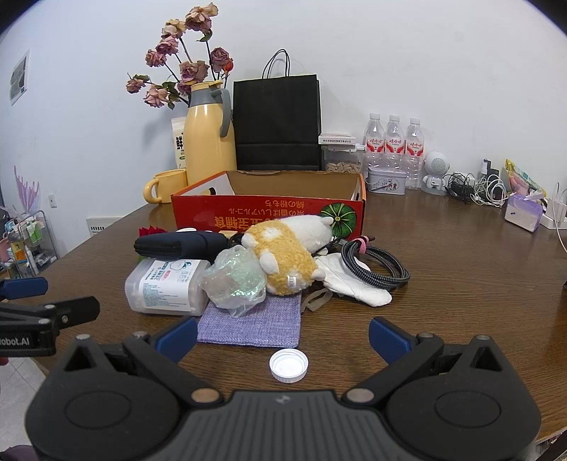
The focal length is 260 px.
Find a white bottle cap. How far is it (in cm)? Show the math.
Position in the image: (288, 364)
Endpoints: (269, 365), (308, 365)
Span in pixels = 308 - 269 = 39 px
Actual span ~ 3.0 cm
Depth = focal length * actual span / span in pixels = 260 * 3.0 / 39 = 20.0 cm
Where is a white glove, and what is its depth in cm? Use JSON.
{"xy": [339, 281], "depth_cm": 27.6}
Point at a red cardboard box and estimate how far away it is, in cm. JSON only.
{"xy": [231, 200], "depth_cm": 40.4}
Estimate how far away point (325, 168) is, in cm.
70.5
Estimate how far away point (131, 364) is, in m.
0.074
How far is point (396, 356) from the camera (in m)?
0.100
